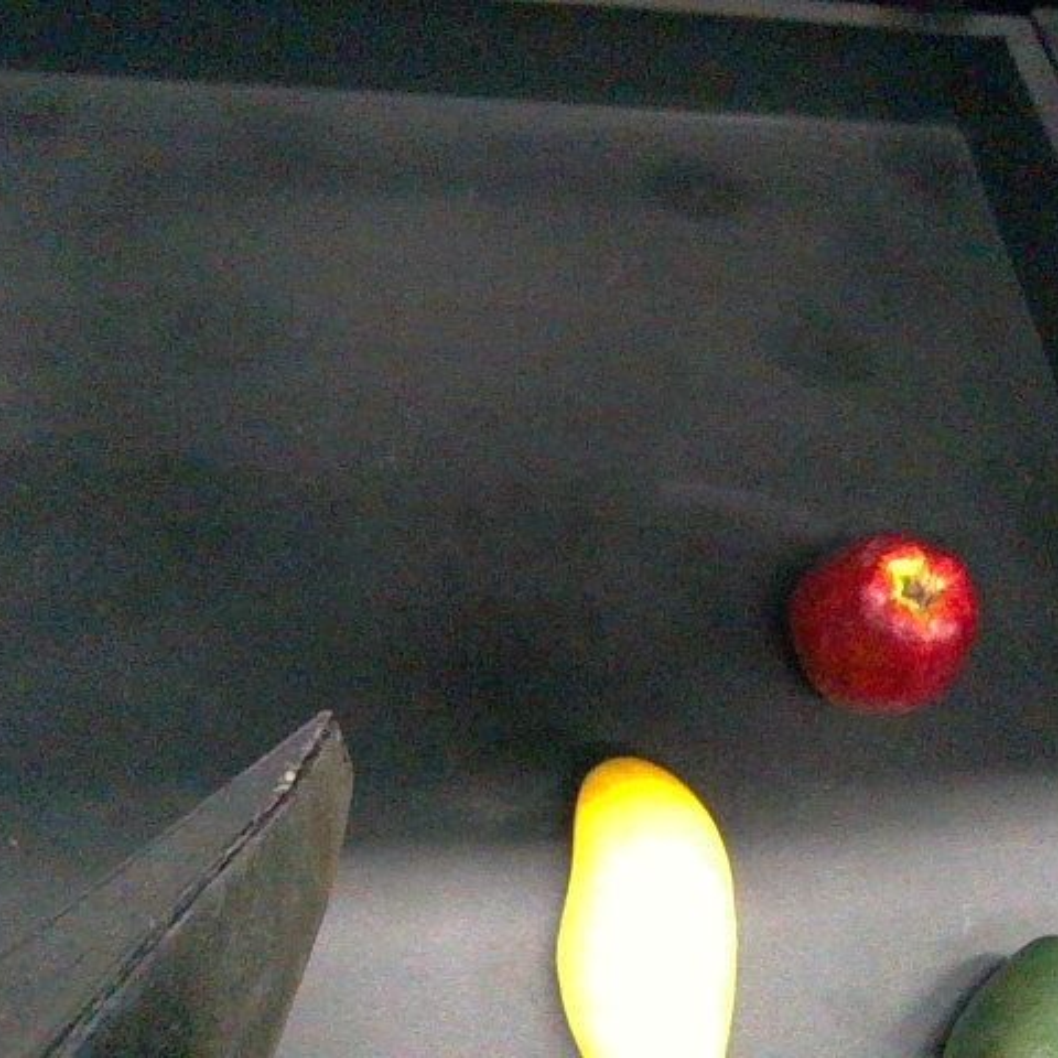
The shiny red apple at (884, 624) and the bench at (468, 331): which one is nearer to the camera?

the shiny red apple

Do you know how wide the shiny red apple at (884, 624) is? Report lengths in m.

0.074 m

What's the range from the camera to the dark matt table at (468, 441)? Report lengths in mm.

435 mm

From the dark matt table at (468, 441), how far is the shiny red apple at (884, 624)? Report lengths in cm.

21.8 cm

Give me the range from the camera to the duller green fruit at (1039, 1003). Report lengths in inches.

11.9 in

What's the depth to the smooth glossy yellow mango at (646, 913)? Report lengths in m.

0.295 m

